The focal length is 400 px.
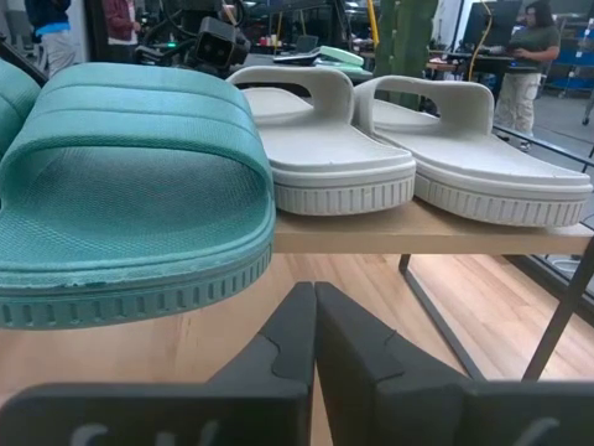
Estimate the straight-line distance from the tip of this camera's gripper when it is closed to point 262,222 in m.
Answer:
0.045

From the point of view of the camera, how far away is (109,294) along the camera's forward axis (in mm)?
97

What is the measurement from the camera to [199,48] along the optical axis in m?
0.510

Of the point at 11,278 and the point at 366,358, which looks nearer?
the point at 366,358

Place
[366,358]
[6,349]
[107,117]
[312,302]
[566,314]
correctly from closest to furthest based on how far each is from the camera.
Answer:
[366,358], [312,302], [107,117], [566,314], [6,349]

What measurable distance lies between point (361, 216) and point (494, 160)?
0.265ft

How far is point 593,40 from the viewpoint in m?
3.058

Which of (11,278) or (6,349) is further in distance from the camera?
(6,349)

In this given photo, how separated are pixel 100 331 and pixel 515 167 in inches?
12.33

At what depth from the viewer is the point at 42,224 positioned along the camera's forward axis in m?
0.126

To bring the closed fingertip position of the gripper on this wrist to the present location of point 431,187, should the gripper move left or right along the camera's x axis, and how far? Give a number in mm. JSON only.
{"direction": "right", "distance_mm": 67}

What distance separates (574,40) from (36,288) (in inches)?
155.03

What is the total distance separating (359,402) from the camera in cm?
6.8

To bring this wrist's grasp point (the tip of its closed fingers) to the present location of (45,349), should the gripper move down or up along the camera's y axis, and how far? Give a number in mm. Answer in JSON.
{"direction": "down", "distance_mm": 77}

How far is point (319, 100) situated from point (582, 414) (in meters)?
0.295

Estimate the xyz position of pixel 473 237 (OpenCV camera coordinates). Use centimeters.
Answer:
(9.0, 0.7, 20.9)

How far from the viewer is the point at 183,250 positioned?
12.0 centimetres

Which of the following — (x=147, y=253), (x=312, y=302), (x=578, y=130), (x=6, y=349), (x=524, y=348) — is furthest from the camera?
(x=578, y=130)

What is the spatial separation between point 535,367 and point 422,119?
18.4cm

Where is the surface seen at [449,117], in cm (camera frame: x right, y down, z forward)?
(11.4, -7.9, 30.3)

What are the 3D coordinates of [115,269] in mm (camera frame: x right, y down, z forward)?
(-45, 12, 98)

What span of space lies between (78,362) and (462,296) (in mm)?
351

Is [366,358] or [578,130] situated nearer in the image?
[366,358]

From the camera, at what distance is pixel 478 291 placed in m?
0.423

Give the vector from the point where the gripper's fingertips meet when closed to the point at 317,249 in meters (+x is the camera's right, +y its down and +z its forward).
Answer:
(0.004, -0.006, 0.090)

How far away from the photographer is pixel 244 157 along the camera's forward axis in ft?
0.485

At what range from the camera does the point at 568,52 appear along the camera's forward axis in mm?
3132
